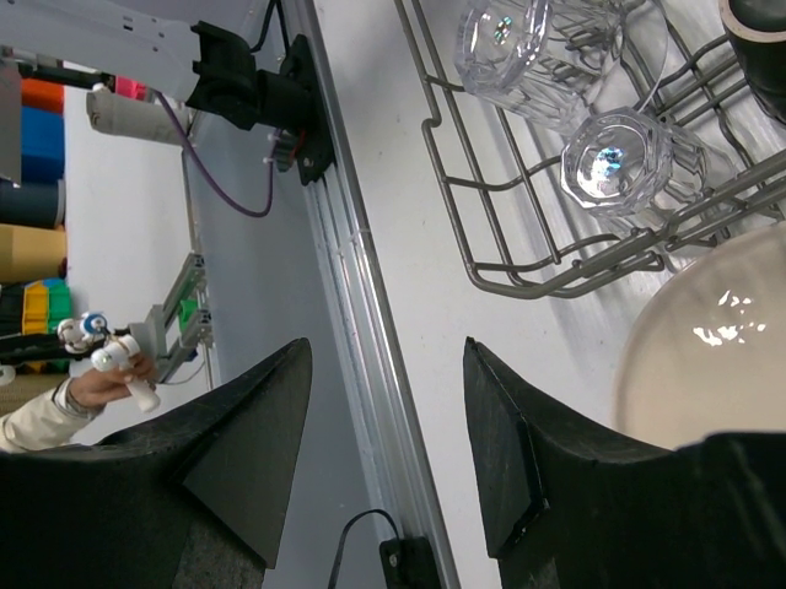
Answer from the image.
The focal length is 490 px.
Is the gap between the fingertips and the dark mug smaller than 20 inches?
yes

